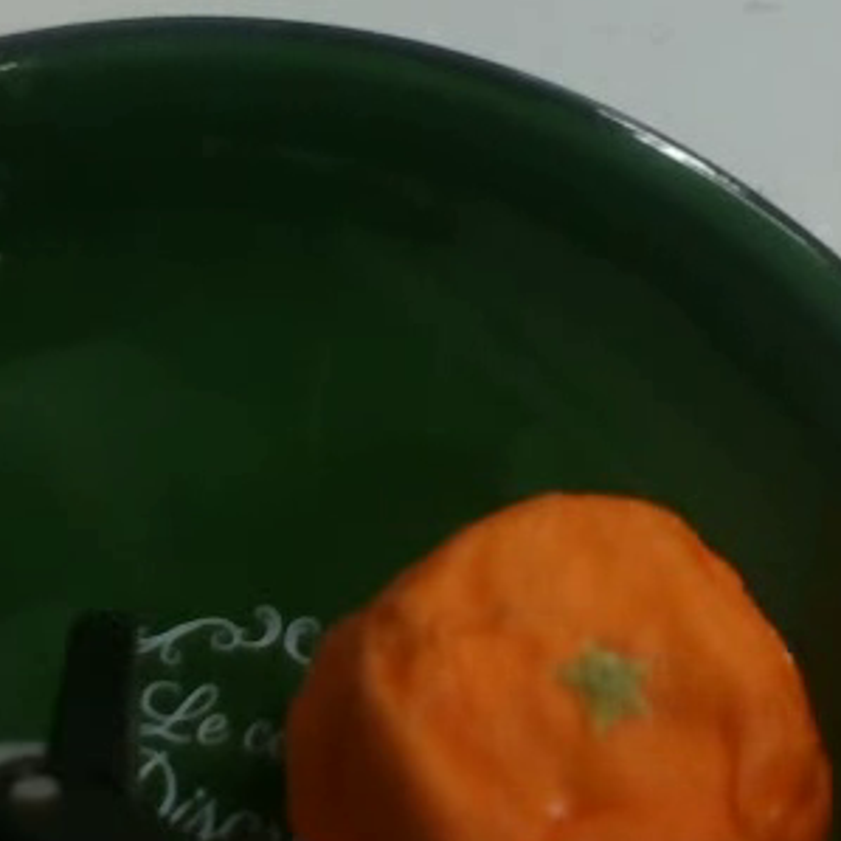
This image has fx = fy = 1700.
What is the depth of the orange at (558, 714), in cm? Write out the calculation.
Actual size: about 6.2 cm
Edge pixels: (284, 732), (809, 698)
Apparent size = sqrt((809 - 284)^2 + (732 - 698)^2) = 526 px
Distance from the camera = focal length * actual size / apparent size = 1700 * 6.2 / 526 = 20.0 cm
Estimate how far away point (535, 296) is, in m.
0.247
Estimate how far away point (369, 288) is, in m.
0.253
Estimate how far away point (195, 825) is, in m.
0.224
